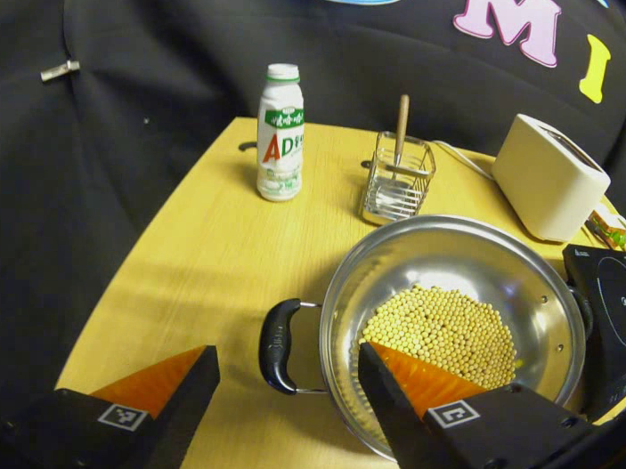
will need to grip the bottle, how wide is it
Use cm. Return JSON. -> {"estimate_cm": 5.4}
